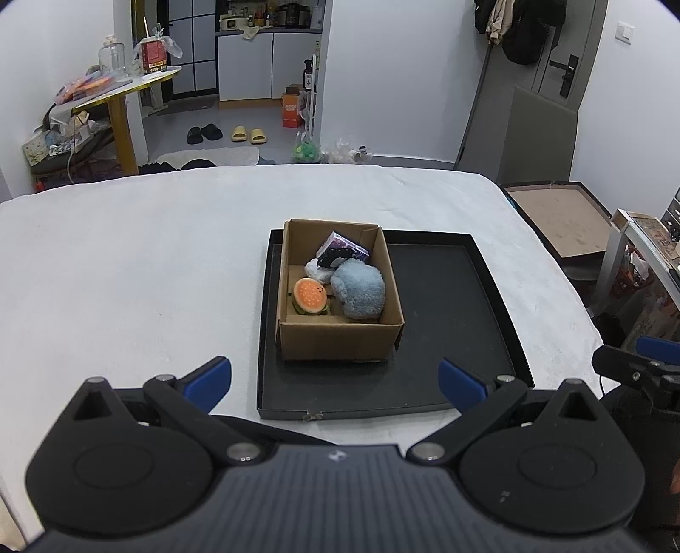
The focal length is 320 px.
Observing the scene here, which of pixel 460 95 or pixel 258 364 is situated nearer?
pixel 258 364

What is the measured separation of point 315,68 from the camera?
1584 millimetres

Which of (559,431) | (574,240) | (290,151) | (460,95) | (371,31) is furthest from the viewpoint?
(290,151)

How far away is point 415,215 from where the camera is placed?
0.731 metres

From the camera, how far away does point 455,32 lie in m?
1.242

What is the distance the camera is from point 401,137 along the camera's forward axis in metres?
1.774

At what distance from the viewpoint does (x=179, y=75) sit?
251.7 cm

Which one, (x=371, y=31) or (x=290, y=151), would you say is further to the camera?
(x=290, y=151)

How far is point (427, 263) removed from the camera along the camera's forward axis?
0.605m

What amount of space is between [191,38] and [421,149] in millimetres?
2611

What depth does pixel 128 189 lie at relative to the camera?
0.725 meters

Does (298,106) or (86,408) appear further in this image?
(298,106)

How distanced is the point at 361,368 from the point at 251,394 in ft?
0.526

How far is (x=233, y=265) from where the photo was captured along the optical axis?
56.5 cm

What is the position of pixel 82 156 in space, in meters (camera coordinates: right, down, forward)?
(-1.149, -0.570, 1.005)

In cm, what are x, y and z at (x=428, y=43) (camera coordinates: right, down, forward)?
(51.3, -130.2, 130.4)

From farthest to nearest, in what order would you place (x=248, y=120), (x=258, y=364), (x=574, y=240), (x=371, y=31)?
(x=248, y=120), (x=371, y=31), (x=574, y=240), (x=258, y=364)

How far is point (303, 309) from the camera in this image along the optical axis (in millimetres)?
472

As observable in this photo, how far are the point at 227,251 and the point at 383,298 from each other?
0.325 m

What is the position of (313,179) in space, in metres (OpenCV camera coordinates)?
(-0.055, -0.269, 0.800)

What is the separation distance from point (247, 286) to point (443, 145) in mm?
1800

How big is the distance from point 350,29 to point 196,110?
74.66 inches

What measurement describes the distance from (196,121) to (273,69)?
0.816 m
